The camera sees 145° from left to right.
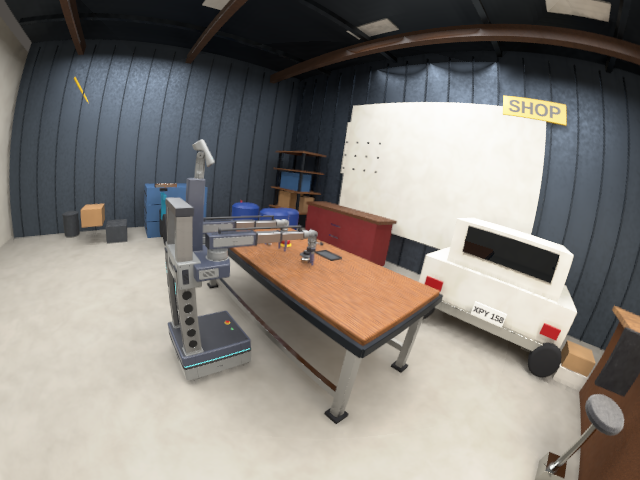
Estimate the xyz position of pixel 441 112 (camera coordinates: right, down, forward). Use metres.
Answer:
(2.140, -2.246, 3.709)

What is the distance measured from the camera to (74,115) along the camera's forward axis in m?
3.013

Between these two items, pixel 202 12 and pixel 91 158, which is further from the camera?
pixel 91 158

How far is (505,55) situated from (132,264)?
6.920 meters

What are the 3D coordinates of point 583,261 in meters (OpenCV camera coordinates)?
(3.862, 0.315, 2.246)

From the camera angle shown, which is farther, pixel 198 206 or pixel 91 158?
pixel 91 158

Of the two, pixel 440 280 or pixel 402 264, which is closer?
pixel 440 280

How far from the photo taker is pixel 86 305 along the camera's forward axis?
1873 millimetres

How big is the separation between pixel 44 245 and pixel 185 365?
181.53 inches

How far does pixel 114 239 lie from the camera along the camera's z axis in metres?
3.659

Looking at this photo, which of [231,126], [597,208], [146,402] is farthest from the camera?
[231,126]

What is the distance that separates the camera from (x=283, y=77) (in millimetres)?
5491

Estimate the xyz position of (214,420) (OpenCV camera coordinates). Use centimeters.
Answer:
(-67.6, 115.7, 123.4)

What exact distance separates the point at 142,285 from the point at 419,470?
336.5 cm

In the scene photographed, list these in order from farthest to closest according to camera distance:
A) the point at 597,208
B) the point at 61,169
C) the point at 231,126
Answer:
the point at 231,126 → the point at 61,169 → the point at 597,208

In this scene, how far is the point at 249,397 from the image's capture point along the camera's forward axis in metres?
1.498

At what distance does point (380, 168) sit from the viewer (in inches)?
189.74

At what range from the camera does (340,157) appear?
18.626ft

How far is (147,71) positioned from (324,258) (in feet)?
18.790

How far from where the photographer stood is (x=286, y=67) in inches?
220.84

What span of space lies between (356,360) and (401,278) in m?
0.905

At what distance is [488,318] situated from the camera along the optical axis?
2.174 m

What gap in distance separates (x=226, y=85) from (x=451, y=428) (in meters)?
7.267
